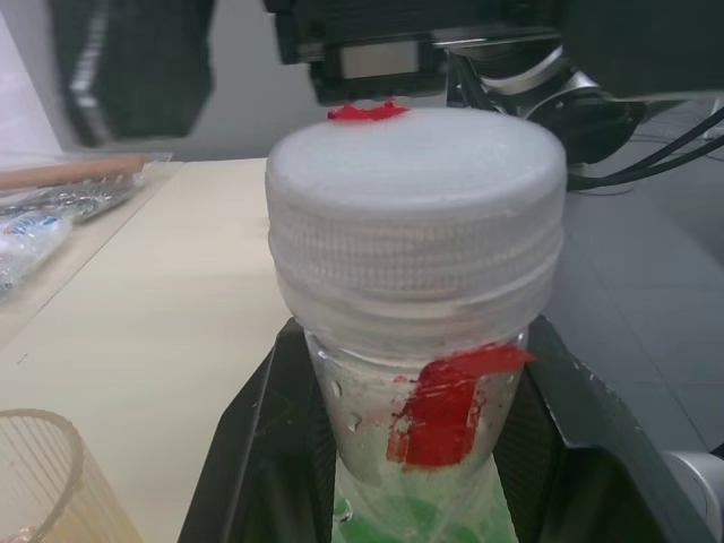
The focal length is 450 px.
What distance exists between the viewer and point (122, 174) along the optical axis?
53.0 centimetres

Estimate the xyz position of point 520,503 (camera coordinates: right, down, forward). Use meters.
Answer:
(0.023, 0.033, 0.063)

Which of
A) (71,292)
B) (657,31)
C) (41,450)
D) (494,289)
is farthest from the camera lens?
(71,292)

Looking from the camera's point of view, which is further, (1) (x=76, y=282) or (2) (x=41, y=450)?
(1) (x=76, y=282)

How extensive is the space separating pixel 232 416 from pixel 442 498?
0.035 m

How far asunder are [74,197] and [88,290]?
15.0 centimetres

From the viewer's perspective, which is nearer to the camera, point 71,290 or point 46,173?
point 71,290

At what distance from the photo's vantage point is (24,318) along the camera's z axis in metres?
0.346

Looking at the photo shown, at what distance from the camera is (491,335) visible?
0.057 m

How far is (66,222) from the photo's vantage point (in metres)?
0.417

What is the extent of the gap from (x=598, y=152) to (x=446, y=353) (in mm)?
262

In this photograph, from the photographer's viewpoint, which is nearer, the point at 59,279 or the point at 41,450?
the point at 41,450

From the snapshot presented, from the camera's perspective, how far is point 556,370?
0.061 m

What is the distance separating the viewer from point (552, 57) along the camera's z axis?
21.3 centimetres

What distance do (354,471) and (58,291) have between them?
1.313 ft

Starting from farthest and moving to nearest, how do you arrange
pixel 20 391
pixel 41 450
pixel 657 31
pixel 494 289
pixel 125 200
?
pixel 125 200, pixel 20 391, pixel 41 450, pixel 657 31, pixel 494 289

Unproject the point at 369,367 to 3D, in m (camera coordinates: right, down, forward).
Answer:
(0.001, 0.012, 0.058)

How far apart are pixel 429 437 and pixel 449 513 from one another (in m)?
0.020

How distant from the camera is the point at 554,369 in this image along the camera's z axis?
61 millimetres

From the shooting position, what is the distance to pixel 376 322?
54 mm

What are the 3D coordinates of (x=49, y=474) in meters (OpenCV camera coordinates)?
(-0.110, 0.071, 0.156)

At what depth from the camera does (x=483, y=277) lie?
0.052m

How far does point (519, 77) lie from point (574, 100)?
0.036 meters
